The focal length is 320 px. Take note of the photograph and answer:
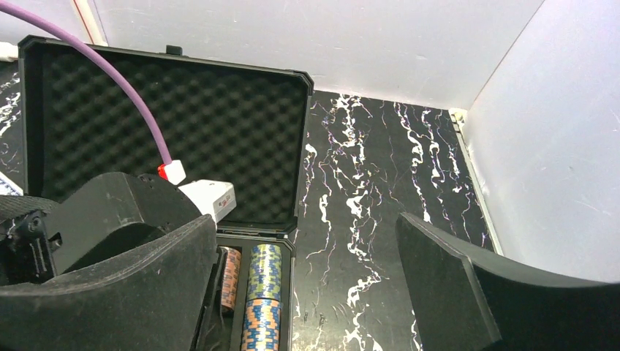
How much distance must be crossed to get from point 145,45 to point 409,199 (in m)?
0.60

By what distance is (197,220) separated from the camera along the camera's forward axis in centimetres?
13.0

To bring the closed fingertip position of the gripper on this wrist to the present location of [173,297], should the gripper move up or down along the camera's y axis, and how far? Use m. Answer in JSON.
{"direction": "down", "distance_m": 0.019}

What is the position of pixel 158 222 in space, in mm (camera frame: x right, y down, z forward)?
(-79, 23, 163)

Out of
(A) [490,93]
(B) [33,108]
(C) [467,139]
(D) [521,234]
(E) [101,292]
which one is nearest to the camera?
(E) [101,292]

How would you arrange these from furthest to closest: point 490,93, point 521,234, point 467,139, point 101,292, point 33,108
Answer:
point 467,139
point 490,93
point 521,234
point 33,108
point 101,292

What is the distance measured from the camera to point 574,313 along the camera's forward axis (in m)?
0.05

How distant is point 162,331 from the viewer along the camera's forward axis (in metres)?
0.09

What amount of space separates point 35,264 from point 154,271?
0.12 m

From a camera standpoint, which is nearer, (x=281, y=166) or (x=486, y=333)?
(x=486, y=333)

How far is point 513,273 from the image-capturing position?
0.240 ft

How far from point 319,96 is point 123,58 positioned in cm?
39.9

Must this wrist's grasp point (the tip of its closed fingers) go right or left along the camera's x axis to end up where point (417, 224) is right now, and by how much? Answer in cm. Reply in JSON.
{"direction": "right", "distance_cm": 4.3}

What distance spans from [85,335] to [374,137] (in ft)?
2.01

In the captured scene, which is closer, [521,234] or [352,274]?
[352,274]

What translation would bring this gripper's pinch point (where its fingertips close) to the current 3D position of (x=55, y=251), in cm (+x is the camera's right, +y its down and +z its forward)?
(-12.4, 1.7, 0.5)

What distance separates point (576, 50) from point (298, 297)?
54.7 centimetres

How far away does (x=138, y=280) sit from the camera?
0.266 ft

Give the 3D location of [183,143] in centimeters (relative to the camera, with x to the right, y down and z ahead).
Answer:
(-16.2, -4.5, 40.5)

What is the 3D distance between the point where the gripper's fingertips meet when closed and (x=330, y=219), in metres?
0.37

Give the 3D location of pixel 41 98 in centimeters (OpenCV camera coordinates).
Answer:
(-32.2, -9.6, 37.5)

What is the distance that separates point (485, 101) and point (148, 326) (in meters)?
0.75

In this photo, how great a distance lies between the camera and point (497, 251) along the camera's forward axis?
0.53m

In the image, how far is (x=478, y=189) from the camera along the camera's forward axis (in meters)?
0.60

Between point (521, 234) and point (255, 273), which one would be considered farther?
point (521, 234)

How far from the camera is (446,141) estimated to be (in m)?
0.67

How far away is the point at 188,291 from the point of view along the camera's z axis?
0.373 feet
